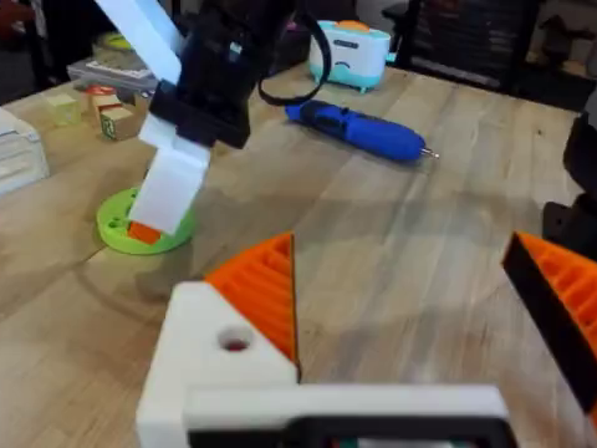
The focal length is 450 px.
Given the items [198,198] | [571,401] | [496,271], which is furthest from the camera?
[198,198]

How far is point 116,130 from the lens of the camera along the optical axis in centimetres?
55.8

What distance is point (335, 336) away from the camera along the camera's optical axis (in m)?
0.359

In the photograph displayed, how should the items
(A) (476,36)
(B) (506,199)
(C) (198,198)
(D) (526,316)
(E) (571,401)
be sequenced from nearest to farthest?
(E) (571,401) → (D) (526,316) → (C) (198,198) → (B) (506,199) → (A) (476,36)

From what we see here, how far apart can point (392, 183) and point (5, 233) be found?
0.415 meters

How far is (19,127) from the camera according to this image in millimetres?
466

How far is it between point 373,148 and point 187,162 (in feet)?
1.110

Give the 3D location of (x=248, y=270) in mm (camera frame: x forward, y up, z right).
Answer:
(164, -17, -18)

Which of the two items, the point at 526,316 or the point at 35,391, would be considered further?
the point at 526,316

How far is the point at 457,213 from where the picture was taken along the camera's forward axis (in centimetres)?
52.2

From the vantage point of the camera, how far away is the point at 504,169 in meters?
0.621

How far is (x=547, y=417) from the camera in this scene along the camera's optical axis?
32.3 cm

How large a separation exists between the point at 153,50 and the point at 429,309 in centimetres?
29.6

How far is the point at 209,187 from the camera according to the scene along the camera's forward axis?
1.667ft

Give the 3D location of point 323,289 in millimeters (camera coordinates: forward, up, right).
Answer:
(400, -58, 23)

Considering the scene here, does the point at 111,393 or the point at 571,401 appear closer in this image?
the point at 111,393

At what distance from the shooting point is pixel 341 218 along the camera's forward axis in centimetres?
49.0

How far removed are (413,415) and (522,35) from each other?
1.865 m

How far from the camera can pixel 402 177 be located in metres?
0.575

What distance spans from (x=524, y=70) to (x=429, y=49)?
14.68 inches

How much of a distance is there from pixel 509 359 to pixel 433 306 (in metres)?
0.071

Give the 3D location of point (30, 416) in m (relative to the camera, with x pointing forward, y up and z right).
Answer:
(0.281, -0.120, -0.168)

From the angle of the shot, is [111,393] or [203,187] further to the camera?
[203,187]
